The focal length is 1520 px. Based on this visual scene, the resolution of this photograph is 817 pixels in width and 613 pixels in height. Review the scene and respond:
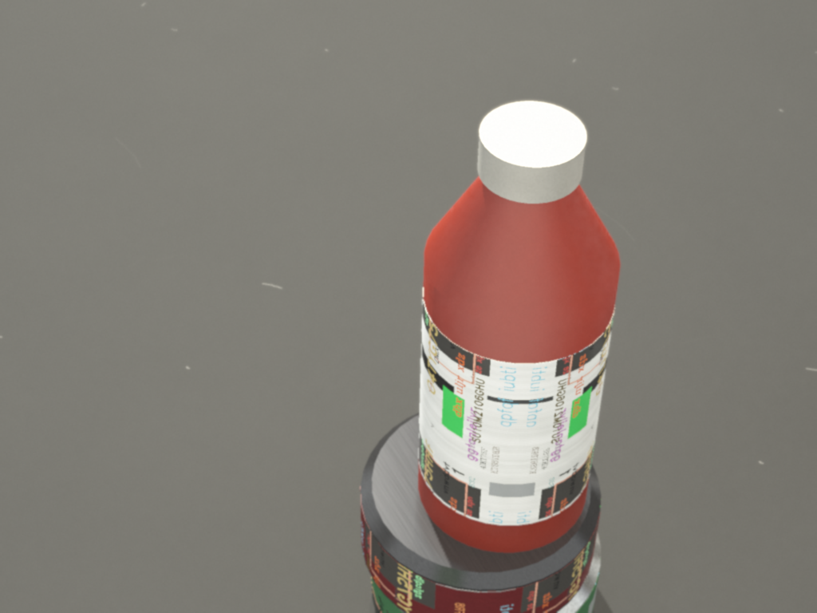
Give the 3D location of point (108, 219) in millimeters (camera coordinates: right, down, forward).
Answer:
(-146, -43, 738)

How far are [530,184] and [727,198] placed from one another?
36.0cm

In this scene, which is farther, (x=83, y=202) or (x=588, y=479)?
(x=83, y=202)

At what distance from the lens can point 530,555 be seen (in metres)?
0.511

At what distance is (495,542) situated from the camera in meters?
0.508

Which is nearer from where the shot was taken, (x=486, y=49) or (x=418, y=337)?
(x=418, y=337)

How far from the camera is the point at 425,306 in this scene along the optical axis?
1.521 ft

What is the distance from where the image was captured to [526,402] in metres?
0.459

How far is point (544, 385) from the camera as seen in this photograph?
1.492 ft

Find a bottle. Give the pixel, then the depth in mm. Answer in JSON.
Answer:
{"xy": [515, 338], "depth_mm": 440}

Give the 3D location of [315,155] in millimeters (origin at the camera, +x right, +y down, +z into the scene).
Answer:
(-48, -77, 776)

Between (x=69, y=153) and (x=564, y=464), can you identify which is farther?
(x=69, y=153)

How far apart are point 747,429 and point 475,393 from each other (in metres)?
0.224

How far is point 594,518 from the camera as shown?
1.725 ft

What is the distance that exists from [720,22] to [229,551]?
1.477 ft

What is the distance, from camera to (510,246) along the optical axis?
0.431 metres

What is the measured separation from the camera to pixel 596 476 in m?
0.540

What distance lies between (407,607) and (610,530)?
0.376 ft
